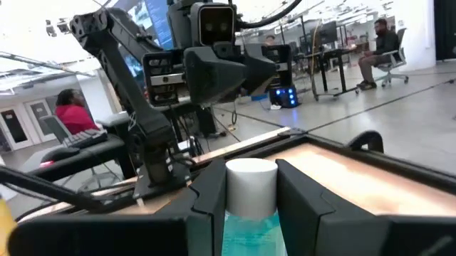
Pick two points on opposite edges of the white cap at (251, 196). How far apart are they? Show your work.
True span: about 2.6 cm
Edges: (251, 158), (251, 218)
Span in pixels = 218 - 158 = 60 px
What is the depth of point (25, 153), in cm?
448.7
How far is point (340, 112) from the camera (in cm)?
382.8
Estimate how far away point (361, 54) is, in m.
4.781
